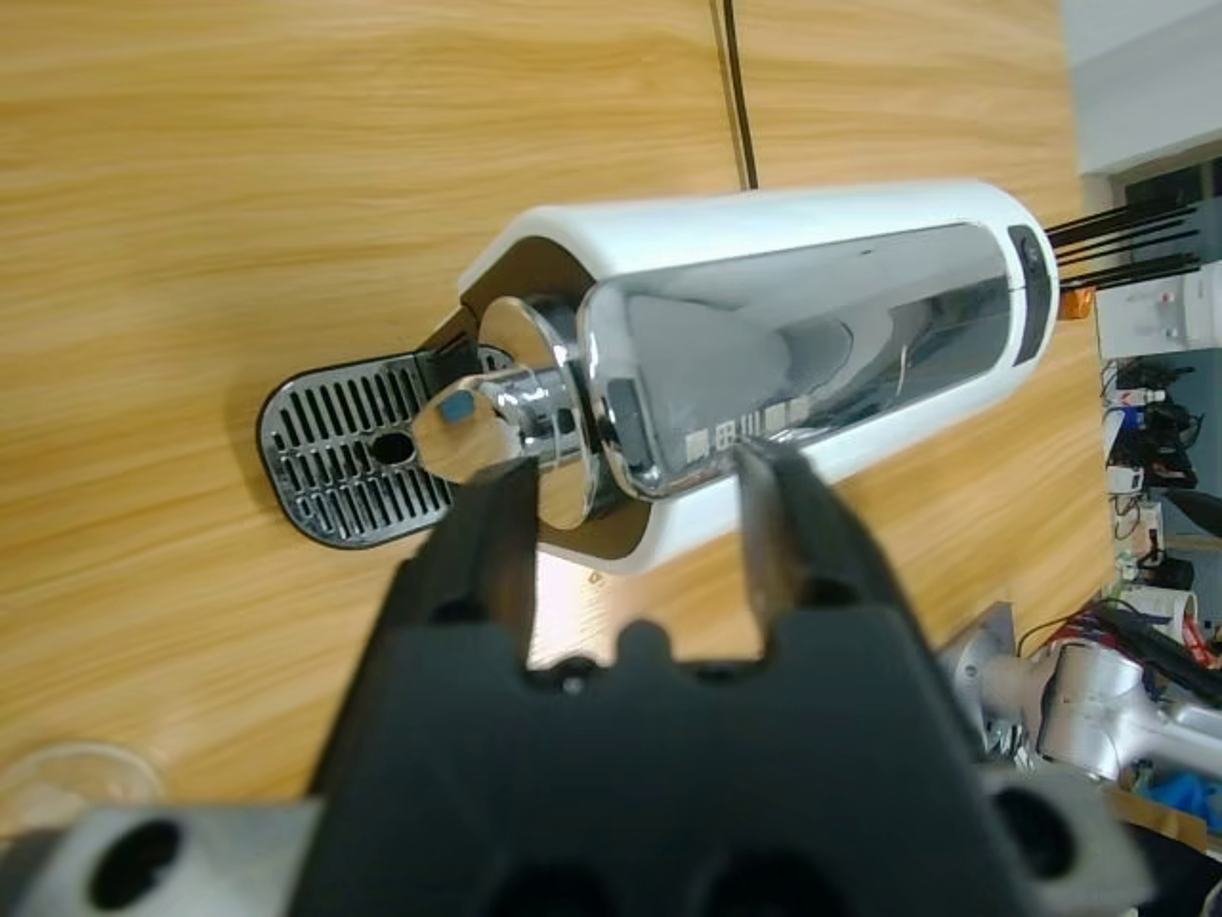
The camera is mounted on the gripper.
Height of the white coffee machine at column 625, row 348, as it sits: 21.8 cm
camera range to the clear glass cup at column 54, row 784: 23.0 cm
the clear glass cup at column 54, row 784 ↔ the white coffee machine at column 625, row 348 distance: 30.5 cm
